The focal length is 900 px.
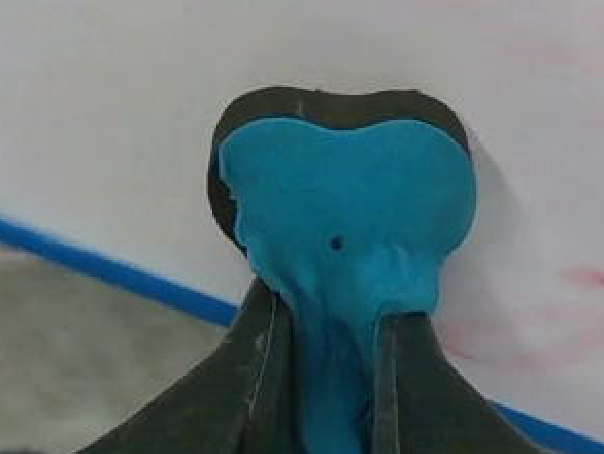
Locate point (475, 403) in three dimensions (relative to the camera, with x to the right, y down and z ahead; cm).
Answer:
(1.8, 1.8, 9.4)

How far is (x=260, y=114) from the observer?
12.3cm

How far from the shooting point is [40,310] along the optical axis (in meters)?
0.268

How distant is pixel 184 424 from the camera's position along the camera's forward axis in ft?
0.297

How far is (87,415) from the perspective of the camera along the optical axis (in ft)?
0.886

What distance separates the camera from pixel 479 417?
0.090m

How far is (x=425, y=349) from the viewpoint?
0.112 meters

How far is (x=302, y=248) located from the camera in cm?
12.5

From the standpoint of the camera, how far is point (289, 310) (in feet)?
0.417

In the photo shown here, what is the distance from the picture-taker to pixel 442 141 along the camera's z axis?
0.122 m
